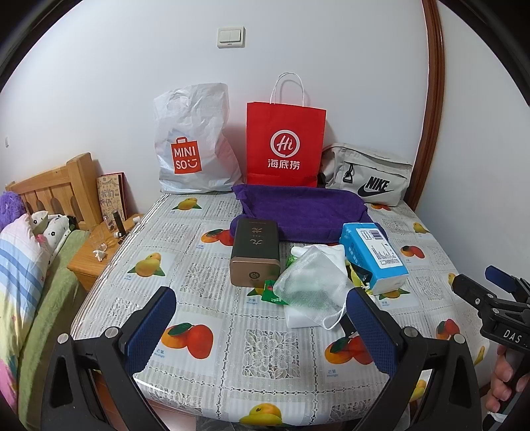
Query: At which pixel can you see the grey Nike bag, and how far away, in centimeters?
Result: <368, 176>, 57.9 centimetres
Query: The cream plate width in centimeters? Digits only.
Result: can't see any cream plate
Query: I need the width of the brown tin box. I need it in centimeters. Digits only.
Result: 7.8
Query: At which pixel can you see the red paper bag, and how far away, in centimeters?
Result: <285, 143>, 55.6 centimetres
